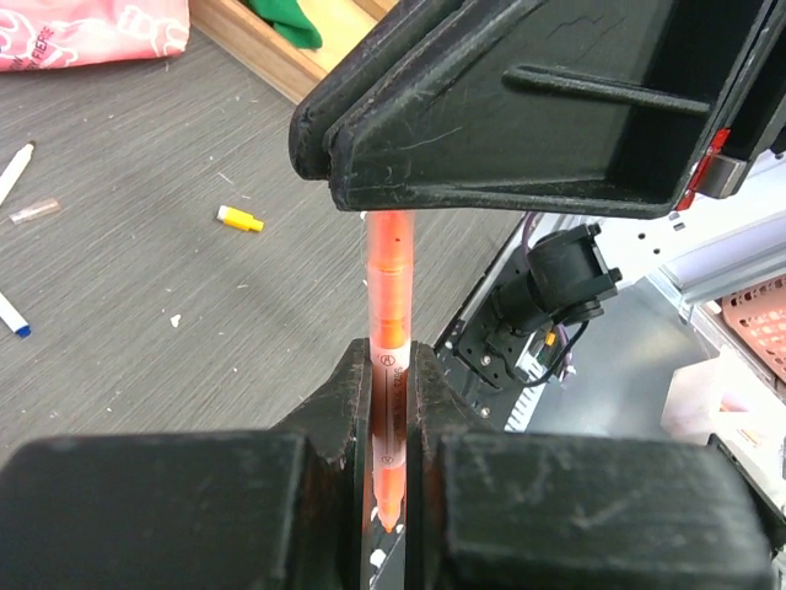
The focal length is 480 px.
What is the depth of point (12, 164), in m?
0.376
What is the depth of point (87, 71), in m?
0.441
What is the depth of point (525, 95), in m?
0.086
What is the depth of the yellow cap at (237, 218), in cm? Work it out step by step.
Actual size ≈ 4.3 cm
Edges: (217, 212), (263, 227)
Size in the image = √((263 - 217)² + (227 - 212)²) = 48 px
Depth = focal length · actual size / size in the image = 480 · 4.3 / 48 = 43.0 cm
